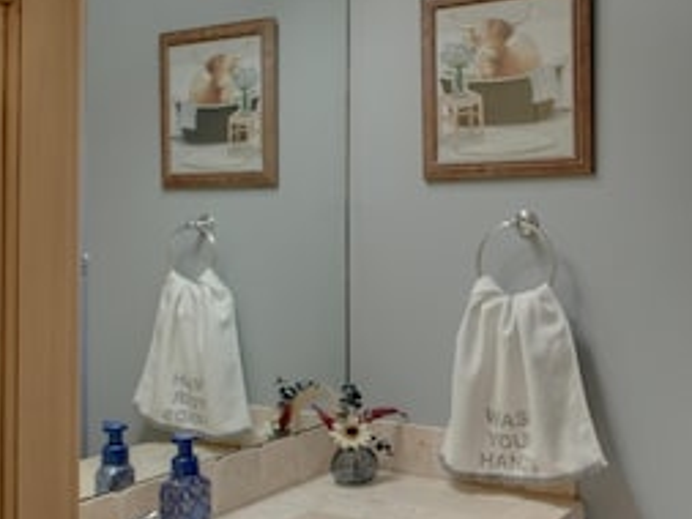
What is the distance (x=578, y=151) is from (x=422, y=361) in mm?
583

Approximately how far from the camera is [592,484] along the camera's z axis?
5.34ft

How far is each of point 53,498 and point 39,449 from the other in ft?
0.14

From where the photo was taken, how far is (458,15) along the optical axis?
1.74 meters

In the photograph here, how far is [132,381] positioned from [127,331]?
9 cm

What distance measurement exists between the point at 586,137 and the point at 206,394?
88cm

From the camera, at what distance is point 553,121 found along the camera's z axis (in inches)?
64.3

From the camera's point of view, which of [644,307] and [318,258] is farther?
[318,258]

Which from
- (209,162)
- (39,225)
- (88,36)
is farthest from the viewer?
(209,162)

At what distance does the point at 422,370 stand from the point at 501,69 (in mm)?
676

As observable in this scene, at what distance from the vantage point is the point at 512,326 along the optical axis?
5.35 ft

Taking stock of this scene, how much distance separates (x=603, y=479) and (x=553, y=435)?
0.47 feet

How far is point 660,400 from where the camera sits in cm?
154

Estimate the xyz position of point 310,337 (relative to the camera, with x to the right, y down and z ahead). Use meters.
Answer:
(-0.06, 0.17, 1.87)

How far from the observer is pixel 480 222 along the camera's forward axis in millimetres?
1753

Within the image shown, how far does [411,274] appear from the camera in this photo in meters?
1.86

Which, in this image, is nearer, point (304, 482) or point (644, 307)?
point (644, 307)

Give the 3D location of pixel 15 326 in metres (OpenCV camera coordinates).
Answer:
(-0.23, 0.05, 0.66)

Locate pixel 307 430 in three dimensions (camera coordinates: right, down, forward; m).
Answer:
(-0.07, 0.37, 1.88)

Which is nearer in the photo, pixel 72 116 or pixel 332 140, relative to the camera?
pixel 72 116

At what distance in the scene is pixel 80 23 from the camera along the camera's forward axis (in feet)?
2.28

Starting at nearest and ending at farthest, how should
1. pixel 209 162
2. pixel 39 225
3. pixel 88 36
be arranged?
pixel 39 225, pixel 88 36, pixel 209 162

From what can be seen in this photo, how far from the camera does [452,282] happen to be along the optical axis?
5.89ft
